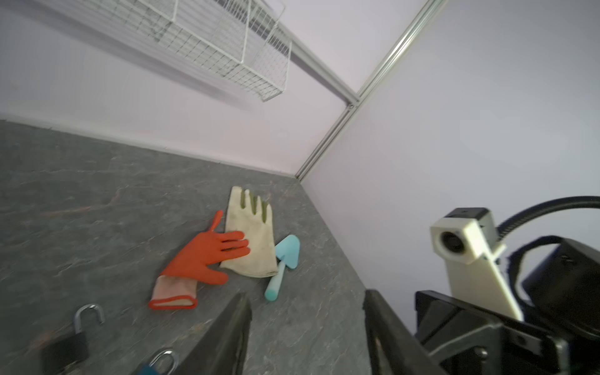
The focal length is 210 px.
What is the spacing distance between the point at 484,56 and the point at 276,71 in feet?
1.973

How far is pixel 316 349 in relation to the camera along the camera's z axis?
1.412ft

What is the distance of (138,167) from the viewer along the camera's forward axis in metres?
0.463

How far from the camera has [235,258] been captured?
16.91 inches

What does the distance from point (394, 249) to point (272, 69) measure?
634 millimetres

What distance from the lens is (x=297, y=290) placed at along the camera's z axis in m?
0.504

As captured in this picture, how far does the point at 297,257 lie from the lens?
0.562 m

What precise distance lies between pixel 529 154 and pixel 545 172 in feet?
0.168

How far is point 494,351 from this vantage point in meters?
0.154

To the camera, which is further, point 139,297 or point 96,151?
point 96,151

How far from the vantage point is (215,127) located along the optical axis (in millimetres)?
614

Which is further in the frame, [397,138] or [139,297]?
[397,138]

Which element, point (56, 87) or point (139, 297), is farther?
point (56, 87)

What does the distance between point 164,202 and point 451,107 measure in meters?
0.814

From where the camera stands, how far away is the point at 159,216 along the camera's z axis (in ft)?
1.368

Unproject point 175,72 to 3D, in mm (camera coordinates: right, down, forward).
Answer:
(-294, -239, 480)

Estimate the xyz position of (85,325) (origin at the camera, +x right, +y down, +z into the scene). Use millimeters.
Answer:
(-272, 164, 261)

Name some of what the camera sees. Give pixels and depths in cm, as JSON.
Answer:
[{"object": "light blue trowel", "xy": [285, 256], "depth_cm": 53.9}]
